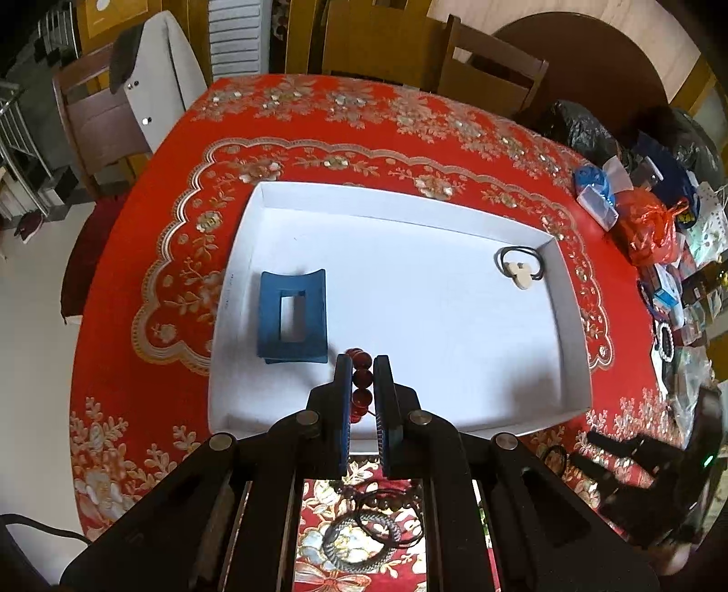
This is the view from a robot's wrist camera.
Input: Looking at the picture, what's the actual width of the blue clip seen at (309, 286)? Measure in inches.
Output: Roughly 1.8 in.
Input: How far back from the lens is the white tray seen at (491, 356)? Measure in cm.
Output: The white tray seen at (491, 356) sits about 23.1 cm away.
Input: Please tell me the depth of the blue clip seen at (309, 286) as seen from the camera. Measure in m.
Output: 0.197 m.
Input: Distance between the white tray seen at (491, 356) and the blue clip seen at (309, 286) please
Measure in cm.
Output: About 17.0 cm.
